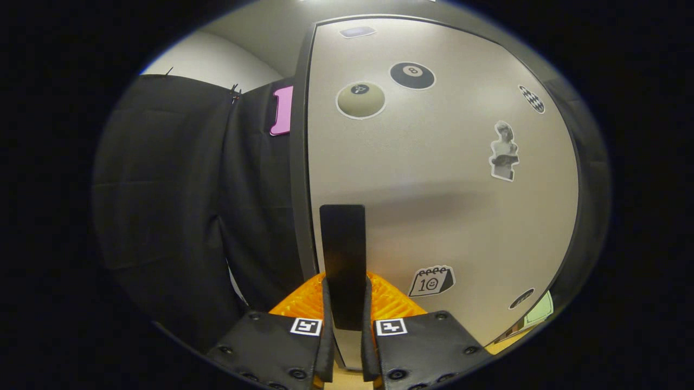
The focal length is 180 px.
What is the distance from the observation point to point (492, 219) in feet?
0.374

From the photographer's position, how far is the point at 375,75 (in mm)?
126

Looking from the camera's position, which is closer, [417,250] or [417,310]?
[417,310]

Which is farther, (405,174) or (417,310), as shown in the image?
(405,174)

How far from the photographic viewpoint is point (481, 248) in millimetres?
117

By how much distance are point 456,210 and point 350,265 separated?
97 millimetres

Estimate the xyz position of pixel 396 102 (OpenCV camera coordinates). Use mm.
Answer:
(42, -96, 126)

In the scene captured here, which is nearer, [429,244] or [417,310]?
[417,310]

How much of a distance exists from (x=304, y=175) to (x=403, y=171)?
84 mm

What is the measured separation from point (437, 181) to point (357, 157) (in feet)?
0.226

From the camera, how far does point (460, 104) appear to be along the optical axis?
11.0 centimetres

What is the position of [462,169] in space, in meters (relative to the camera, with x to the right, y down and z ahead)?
(0.093, -0.027, 0.118)

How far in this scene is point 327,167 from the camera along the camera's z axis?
0.145 metres

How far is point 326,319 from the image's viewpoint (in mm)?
61

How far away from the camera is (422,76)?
0.115 m

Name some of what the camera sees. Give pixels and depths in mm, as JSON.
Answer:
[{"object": "door handle", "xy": [342, 254], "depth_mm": 105}]

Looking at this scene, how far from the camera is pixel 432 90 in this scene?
115 millimetres
